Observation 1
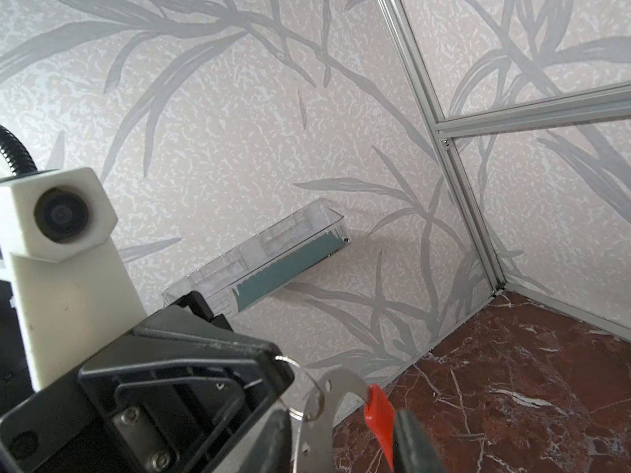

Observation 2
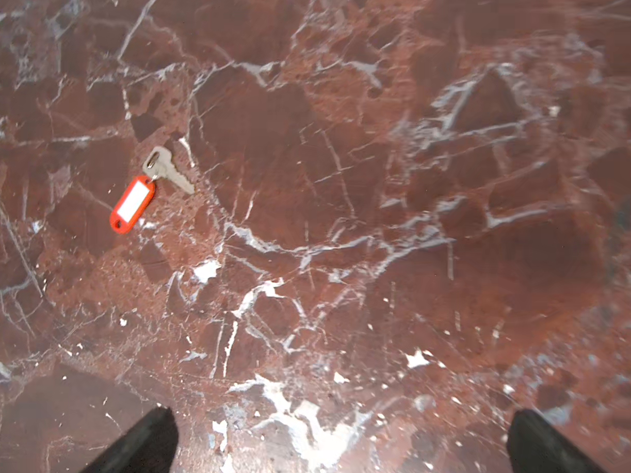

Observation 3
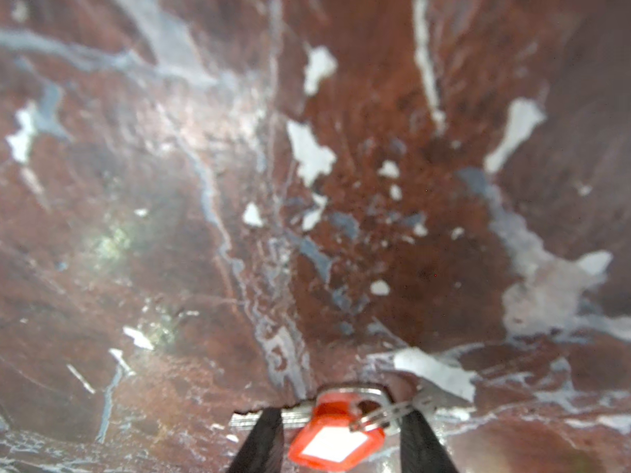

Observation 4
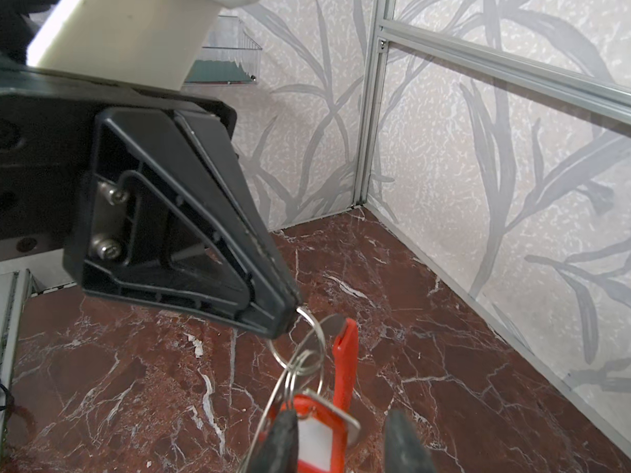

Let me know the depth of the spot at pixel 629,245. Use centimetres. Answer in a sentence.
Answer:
Its depth is about 43.5 cm.
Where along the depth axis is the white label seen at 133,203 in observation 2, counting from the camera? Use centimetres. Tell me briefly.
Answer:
Depth: 28.6 cm.
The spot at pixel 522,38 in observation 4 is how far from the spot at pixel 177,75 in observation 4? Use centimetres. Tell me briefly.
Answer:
Estimated: 54.4 cm.
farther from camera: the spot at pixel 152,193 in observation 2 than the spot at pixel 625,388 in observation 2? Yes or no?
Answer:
yes
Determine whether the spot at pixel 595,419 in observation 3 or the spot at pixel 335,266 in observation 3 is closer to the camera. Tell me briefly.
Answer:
Looks like the spot at pixel 335,266 in observation 3.
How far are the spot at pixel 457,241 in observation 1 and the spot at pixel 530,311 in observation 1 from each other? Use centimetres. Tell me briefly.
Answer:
Around 21.1 cm.
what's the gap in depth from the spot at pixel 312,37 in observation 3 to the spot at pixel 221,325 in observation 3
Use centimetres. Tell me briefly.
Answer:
Roughly 4.1 cm.
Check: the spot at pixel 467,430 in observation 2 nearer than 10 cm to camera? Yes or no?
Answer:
no
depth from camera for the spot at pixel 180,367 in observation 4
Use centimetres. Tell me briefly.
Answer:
Around 54.1 cm.
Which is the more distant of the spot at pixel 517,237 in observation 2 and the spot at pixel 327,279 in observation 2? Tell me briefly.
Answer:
Looks like the spot at pixel 327,279 in observation 2.
